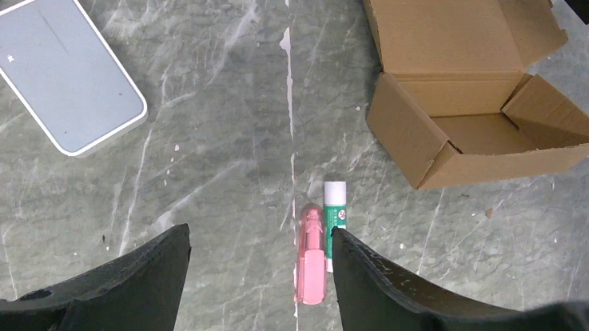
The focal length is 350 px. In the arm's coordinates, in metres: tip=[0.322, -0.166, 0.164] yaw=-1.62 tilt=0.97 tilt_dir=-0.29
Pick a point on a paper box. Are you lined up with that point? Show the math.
Paper box: pixel (473, 122)
Spot straight below the gripper: (208, 219)
Error right in the picture ≈ 0.271 m
Error up in the picture ≈ 0.102 m
Picture right, in the arm's axes = (cos(yaw), sin(yaw)) = (cos(-1.62), sin(-1.62)) = (-0.049, -0.999)
Picture up, in the arm's axes = (-sin(yaw), cos(yaw)) = (0.999, -0.049)
Move = error right × picture right + error up × picture up = 0.271 × (-0.049, -0.999) + 0.102 × (0.999, -0.049) = (0.089, -0.276) m
Goal = tip + move = (0.322, -0.166) + (0.089, -0.276) = (0.411, -0.442) m
Length of the move = √(0.089² + (-0.276)²) = 0.290 m
Lined up (within 0.02 m)? 0.290 ≥ 0.02, so no
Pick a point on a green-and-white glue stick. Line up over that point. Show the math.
Green-and-white glue stick: pixel (335, 186)
Spot straight below the gripper: (208, 219)
Error right in the picture ≈ 0.108 m
Error up in the picture ≈ 0.030 m
Picture right, in the arm's axes = (cos(yaw), sin(yaw)) = (cos(-1.62), sin(-1.62)) = (-0.049, -0.999)
Picture up, in the arm's axes = (-sin(yaw), cos(yaw)) = (0.999, -0.049)
Move = error right × picture right + error up × picture up = 0.108 × (-0.049, -0.999) + 0.030 × (0.999, -0.049) = (0.025, -0.109) m
Goal = tip + move = (0.322, -0.166) + (0.025, -0.109) = (0.347, -0.275) m
Length of the move = √(0.025² + (-0.109)²) = 0.112 m
Lined up to begin with (within 0.02 m)? 0.112 ≥ 0.02, so no
